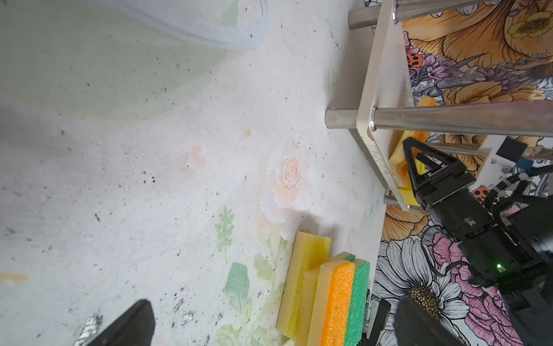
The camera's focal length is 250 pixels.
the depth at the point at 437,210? The point at 437,210 has a depth from the camera of 14.1 in.
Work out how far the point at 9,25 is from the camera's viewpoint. The camera sees the point at 9,25 at a depth of 4.1 in.
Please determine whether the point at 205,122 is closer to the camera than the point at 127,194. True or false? false
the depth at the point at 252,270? The estimated depth of the point at 252,270 from the camera is 9.8 in.
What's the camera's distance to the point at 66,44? The scene depth at the point at 66,44 is 4.7 in.
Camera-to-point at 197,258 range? The distance from the camera to the point at 197,258 is 7.6 in.
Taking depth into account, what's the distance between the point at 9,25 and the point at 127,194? Taking depth into account, the point at 9,25 and the point at 127,194 are 3.4 in apart.
